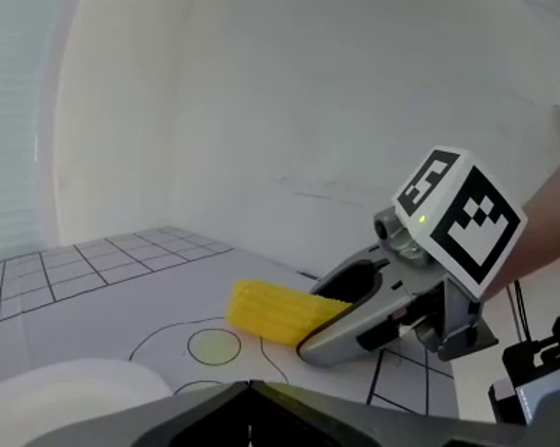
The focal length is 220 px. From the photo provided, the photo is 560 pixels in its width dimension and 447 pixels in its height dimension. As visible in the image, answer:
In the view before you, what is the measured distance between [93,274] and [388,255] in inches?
13.64

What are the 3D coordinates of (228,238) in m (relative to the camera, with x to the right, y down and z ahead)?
(-0.104, 0.029, 0.440)

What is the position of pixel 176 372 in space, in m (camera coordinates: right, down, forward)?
(-0.072, 0.104, 0.118)

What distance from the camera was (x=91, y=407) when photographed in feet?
0.217

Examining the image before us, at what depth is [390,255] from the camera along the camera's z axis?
167mm

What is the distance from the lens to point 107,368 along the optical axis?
0.090 meters

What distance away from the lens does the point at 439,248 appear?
109 millimetres

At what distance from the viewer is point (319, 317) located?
0.162 metres

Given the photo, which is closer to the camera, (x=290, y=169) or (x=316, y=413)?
(x=316, y=413)

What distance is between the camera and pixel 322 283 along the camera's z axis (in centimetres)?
21.5

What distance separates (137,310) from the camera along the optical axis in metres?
0.178

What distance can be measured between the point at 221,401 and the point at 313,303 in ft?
0.376

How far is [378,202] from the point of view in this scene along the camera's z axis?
0.311 metres

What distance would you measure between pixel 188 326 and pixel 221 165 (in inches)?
13.42

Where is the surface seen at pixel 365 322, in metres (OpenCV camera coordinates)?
(0.057, 0.061, 0.128)

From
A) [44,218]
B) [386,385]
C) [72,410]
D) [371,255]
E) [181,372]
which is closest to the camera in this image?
[72,410]

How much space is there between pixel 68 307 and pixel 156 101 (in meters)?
0.474

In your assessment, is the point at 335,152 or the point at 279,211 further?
the point at 279,211

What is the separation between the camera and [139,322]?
161 mm

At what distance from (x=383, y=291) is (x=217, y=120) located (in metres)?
0.438

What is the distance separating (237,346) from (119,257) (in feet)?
0.880

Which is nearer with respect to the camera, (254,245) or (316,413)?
(316,413)

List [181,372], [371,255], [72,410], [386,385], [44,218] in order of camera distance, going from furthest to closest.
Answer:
[44,218]
[371,255]
[386,385]
[181,372]
[72,410]
